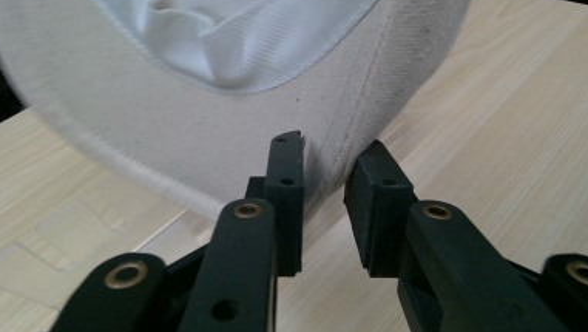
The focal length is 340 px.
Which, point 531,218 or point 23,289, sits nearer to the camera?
point 531,218

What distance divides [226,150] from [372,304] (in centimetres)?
12.5

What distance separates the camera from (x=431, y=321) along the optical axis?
70 mm

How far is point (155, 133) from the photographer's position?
0.206 meters

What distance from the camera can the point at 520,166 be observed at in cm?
23.6

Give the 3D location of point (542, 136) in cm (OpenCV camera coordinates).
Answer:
(18.9, -2.2, 24.8)

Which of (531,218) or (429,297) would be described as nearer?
(429,297)

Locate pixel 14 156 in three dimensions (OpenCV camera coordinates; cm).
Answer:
(-28.6, -1.0, 34.8)

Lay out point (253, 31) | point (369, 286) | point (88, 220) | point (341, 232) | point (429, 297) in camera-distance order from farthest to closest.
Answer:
1. point (88, 220)
2. point (341, 232)
3. point (369, 286)
4. point (253, 31)
5. point (429, 297)

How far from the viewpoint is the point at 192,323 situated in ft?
0.160

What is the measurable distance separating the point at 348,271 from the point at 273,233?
0.523ft

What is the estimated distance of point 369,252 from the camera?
87 mm

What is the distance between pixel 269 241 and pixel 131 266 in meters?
0.025

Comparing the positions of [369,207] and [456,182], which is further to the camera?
[456,182]

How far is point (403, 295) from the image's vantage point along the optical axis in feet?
0.265

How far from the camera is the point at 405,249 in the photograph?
3.19 inches

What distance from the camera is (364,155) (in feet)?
0.331

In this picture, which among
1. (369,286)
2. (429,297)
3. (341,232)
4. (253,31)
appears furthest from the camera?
(341,232)

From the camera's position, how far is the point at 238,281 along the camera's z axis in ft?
0.184

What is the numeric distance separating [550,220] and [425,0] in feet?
0.642

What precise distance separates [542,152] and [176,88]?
25.8 cm

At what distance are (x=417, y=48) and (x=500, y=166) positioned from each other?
0.189 meters

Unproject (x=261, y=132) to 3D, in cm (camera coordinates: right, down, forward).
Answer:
(-1.7, -1.8, 17.6)
